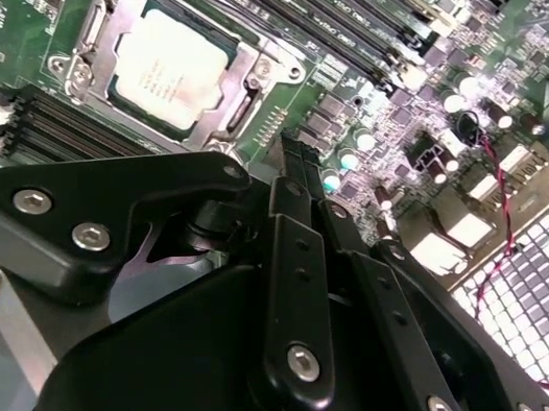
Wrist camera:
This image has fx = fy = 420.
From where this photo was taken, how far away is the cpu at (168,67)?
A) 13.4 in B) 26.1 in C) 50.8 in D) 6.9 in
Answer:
D
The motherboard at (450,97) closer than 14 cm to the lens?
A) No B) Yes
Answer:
A
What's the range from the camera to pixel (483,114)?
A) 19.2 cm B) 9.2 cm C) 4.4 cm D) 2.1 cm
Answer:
A
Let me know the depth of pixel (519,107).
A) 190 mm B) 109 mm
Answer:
A
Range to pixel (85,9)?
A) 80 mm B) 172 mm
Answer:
B
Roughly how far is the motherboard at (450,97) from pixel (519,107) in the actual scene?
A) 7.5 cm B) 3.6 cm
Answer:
B
